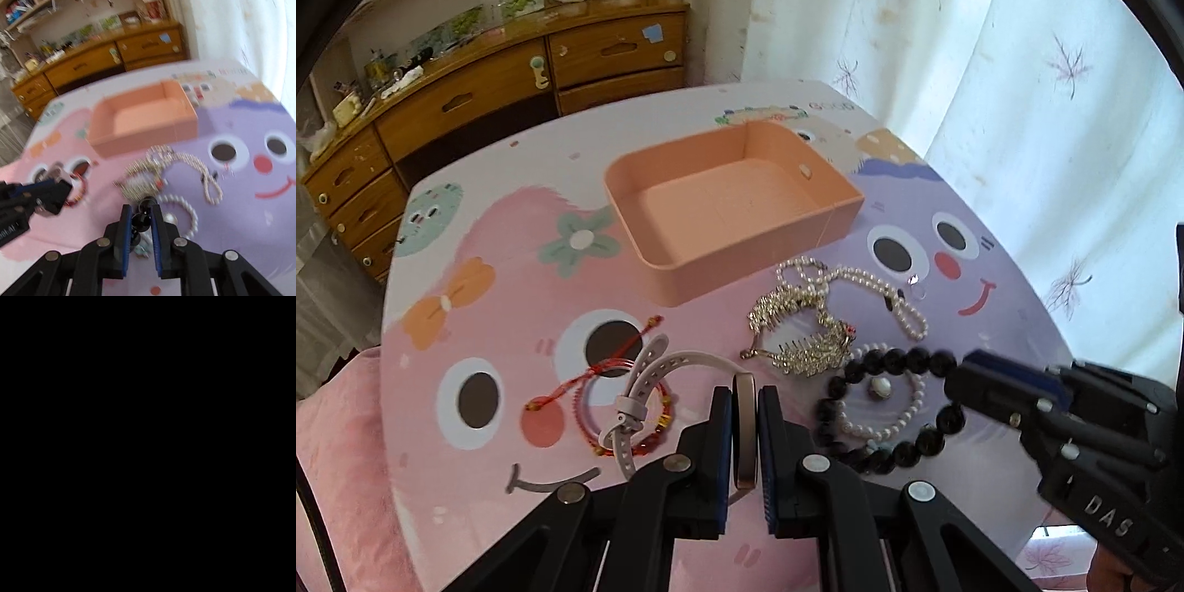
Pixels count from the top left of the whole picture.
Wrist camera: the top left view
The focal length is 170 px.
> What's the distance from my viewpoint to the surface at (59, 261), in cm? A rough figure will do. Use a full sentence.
From where the picture was taken, the surface at (59, 261) is about 5 cm away.
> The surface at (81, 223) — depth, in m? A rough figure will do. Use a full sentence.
The distance from the camera to the surface at (81, 223) is 0.22 m.
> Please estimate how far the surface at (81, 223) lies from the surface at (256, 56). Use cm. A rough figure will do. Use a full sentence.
A straight line from the surface at (81, 223) to the surface at (256, 56) would be 52 cm long.
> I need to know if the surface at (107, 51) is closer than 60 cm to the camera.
nope
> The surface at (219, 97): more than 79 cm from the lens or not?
nope
